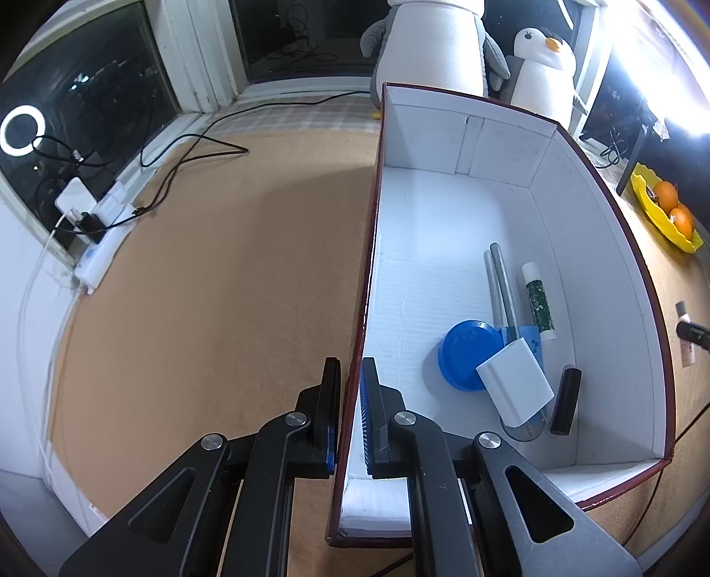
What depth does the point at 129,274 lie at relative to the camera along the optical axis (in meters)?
0.235

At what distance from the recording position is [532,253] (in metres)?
0.221

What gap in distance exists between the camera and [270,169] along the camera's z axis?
11.51 inches

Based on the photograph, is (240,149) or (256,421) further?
(240,149)

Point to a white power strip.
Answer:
(100,253)

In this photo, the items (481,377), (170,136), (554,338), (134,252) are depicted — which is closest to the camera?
(481,377)

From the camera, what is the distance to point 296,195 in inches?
10.47

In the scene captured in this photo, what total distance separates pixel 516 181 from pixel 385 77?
230 millimetres

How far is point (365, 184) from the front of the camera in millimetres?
267

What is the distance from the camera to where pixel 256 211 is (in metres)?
0.259

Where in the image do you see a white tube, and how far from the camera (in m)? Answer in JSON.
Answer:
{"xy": [537, 298], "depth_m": 0.185}

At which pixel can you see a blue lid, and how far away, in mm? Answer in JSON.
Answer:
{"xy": [466, 349], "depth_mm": 168}

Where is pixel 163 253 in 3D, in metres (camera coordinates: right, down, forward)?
(-0.203, -0.045, 0.244)

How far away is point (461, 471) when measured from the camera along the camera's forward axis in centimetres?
6.4

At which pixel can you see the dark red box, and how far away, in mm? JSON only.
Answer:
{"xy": [368, 249], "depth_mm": 115}

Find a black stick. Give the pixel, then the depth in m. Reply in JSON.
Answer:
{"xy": [566, 400], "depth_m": 0.147}

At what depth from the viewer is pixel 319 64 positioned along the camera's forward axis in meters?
0.387

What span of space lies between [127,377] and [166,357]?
0.055 m

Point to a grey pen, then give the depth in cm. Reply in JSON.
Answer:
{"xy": [502, 284], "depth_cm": 20.3}

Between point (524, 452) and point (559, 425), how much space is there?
33 mm

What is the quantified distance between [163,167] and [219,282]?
0.970 feet

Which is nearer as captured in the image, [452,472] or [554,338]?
[452,472]

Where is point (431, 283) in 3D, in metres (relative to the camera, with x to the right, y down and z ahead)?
(0.064, -0.009, 0.210)
